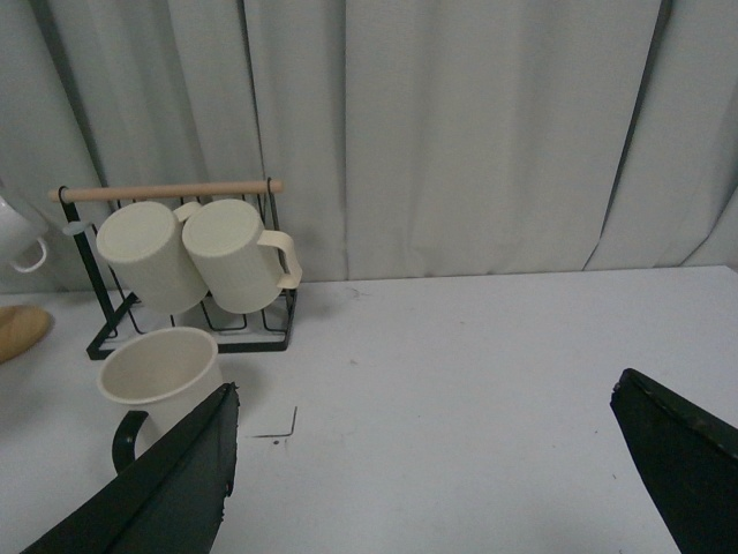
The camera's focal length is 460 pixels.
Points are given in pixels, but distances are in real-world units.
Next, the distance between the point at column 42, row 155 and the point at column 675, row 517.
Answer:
My estimate is 25.0 inches.
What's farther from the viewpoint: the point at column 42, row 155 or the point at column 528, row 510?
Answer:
That's the point at column 42, row 155.
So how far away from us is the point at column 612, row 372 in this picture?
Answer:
Close to 18.9 inches.
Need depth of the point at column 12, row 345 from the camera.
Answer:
Close to 21.0 inches.
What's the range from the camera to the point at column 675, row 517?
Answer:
The point at column 675, row 517 sits about 3.3 inches away.
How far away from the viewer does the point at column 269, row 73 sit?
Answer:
The point at column 269, row 73 sits about 18.3 inches away.
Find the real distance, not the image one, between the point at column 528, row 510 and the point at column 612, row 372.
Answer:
They're about 8.0 inches apart.
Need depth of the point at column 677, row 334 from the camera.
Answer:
20.9 inches or so.
